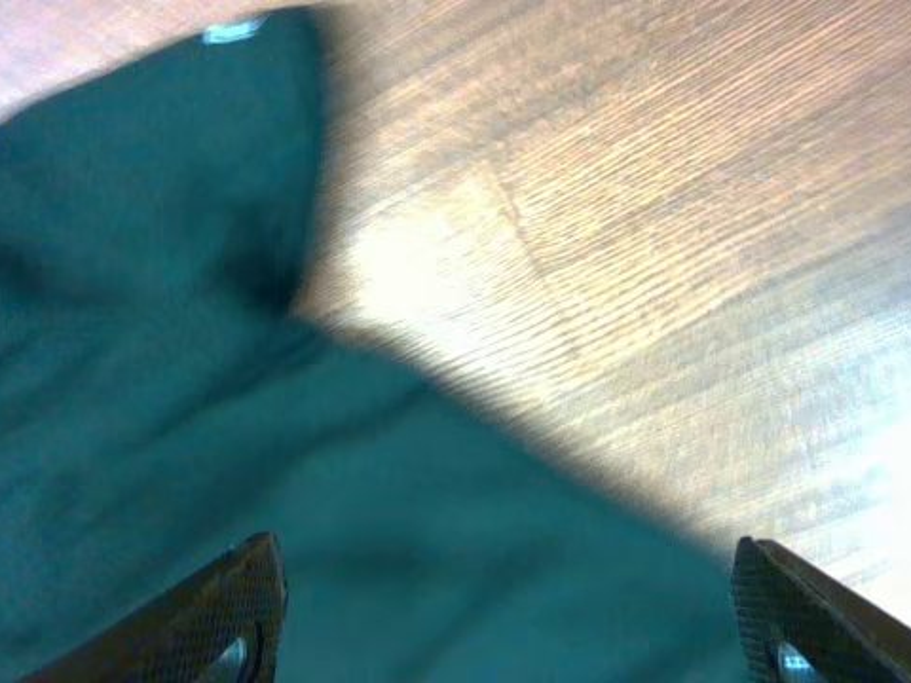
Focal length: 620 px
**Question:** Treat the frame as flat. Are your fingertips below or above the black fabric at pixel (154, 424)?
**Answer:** below

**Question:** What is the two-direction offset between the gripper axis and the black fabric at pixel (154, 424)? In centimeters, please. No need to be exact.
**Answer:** left: 17 cm, down: 8 cm

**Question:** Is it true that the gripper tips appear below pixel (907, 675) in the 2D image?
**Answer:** no

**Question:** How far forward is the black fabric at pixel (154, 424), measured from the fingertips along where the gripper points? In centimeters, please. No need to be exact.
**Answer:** about 17 cm

